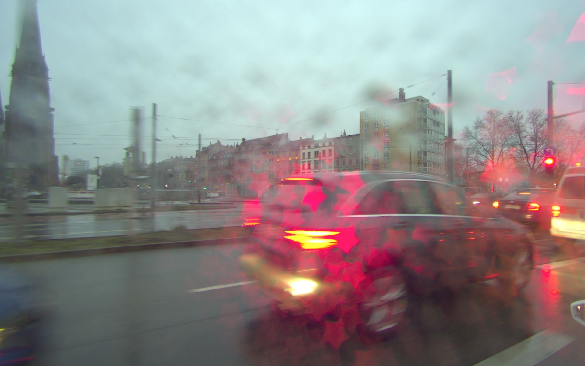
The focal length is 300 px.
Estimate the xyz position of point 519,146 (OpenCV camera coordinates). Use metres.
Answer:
(12.95, -2.16, 17.29)

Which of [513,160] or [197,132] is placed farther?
[197,132]

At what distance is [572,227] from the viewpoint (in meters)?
7.60

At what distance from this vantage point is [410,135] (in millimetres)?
73524

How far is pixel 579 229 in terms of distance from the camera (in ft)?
24.4

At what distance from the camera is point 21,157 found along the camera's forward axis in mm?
6567

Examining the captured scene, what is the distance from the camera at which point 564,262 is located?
766cm

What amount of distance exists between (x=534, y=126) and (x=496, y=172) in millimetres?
2998

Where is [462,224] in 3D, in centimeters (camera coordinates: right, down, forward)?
(207, 46, 371)

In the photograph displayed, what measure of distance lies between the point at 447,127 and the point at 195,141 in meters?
25.5

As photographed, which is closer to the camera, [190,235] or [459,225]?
[459,225]

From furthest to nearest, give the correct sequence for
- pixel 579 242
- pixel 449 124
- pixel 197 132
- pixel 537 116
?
1. pixel 197 132
2. pixel 537 116
3. pixel 449 124
4. pixel 579 242

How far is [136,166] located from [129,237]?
2.09m

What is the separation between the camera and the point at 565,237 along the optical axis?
7658 millimetres

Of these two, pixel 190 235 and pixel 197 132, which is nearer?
pixel 190 235

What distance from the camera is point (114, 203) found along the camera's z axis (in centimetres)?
1811

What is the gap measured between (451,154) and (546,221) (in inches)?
296

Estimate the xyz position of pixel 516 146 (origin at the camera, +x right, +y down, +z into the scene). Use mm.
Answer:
(12828, -2159, 17355)

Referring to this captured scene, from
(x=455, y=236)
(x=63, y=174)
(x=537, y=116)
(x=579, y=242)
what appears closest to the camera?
(x=455, y=236)

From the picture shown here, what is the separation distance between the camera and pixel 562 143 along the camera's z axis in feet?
52.7

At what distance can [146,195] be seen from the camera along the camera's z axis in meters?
17.9

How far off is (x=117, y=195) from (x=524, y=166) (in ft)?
78.8

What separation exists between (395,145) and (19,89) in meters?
76.8
